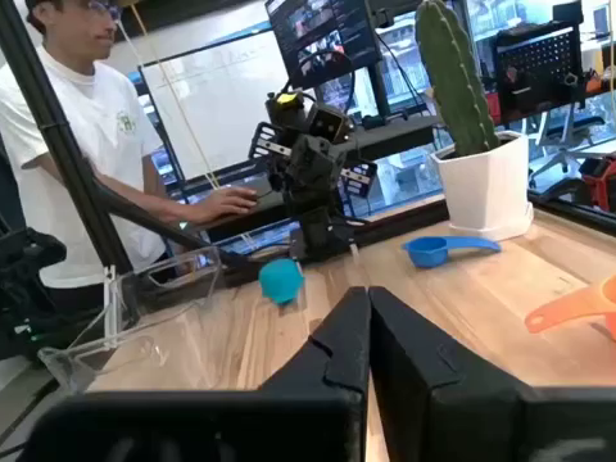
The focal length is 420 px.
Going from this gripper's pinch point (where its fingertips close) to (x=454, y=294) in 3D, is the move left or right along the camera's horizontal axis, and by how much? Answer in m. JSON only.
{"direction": "right", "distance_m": 0.165}

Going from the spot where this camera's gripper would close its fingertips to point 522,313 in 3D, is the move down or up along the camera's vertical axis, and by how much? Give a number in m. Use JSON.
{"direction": "down", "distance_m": 0.067}

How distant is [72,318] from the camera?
833mm

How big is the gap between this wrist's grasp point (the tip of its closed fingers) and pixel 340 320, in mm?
27

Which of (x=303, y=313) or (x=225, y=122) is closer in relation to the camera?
(x=303, y=313)

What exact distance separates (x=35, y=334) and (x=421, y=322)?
3.097 ft

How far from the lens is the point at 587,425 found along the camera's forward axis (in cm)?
3.4

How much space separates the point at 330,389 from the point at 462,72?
1.926 ft

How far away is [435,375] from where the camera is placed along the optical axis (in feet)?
0.20

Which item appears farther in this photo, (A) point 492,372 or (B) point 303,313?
(B) point 303,313

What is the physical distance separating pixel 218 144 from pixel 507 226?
10.521 ft

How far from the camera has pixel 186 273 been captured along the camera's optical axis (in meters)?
0.79

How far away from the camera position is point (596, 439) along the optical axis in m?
0.04

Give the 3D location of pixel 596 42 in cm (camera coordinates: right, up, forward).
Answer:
(169.9, 111.0, 235.8)

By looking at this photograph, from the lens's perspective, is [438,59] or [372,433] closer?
[372,433]

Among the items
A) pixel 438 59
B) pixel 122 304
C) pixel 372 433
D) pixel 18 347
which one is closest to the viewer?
pixel 372 433

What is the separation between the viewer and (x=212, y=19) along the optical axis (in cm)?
329.1

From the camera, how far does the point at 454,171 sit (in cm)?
59.3

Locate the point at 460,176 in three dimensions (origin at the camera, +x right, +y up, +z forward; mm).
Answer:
(220, 79, 592)

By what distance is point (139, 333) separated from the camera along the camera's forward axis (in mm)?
439

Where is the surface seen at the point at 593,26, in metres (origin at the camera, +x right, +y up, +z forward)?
(1.836, 1.317, 2.572)

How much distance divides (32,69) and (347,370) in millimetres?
795

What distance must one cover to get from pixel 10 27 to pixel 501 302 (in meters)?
0.79

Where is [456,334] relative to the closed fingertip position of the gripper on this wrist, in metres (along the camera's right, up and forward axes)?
(0.139, -0.089, 0.320)

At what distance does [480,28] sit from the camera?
10.267 ft

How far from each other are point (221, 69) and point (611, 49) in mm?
2673

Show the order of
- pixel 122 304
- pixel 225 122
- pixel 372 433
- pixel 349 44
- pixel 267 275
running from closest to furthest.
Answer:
pixel 372 433
pixel 267 275
pixel 122 304
pixel 349 44
pixel 225 122
